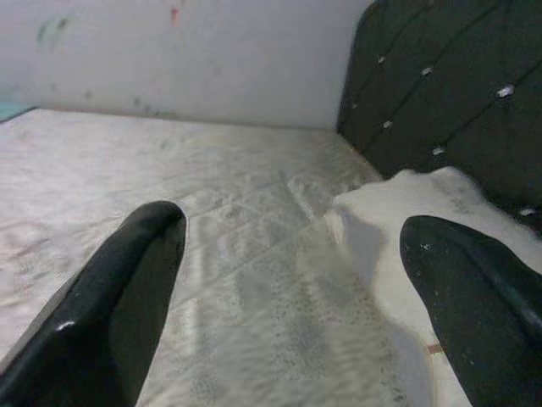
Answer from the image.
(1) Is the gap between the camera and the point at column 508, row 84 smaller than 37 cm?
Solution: No.
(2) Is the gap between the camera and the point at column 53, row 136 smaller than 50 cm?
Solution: No.
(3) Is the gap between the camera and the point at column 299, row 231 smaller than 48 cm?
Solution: No.
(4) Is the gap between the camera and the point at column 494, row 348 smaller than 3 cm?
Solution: No.
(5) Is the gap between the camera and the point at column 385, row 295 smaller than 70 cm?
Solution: Yes.
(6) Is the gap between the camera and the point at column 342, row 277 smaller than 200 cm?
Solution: Yes.
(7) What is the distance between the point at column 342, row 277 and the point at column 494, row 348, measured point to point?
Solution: Approx. 62.2 cm.
